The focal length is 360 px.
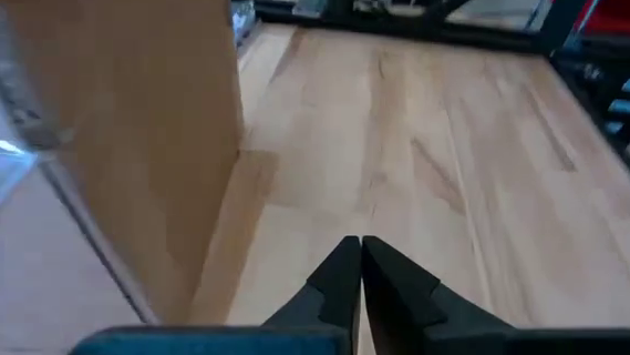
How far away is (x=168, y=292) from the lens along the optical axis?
0.21 m

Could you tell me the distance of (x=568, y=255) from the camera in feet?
1.00

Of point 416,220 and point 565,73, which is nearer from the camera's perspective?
point 416,220

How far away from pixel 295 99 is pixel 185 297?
0.982ft

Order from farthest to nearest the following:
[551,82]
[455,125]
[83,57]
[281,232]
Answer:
1. [551,82]
2. [455,125]
3. [281,232]
4. [83,57]

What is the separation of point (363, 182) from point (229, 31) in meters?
0.18

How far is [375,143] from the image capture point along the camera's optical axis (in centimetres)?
40.9

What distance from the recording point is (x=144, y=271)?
0.18 metres

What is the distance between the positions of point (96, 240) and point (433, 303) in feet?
0.43

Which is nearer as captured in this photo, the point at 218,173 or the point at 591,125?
the point at 218,173

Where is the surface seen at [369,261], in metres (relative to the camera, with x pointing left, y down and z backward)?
(-0.013, 0.021, -0.088)

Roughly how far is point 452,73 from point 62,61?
0.55 meters

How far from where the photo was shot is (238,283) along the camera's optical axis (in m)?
0.26

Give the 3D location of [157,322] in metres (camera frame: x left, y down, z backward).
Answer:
(0.086, 0.079, -0.196)

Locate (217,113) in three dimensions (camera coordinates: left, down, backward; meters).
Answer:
(0.078, -0.051, -0.292)

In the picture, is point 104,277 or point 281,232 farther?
point 281,232

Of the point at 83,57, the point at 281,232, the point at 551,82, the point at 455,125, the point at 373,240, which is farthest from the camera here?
the point at 551,82

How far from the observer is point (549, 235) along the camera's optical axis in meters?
0.32

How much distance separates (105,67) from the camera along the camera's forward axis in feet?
0.45

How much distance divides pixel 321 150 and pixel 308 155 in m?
0.02

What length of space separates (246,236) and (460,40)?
554 millimetres

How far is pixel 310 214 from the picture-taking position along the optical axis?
32.0cm

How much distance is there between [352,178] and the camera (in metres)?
0.36
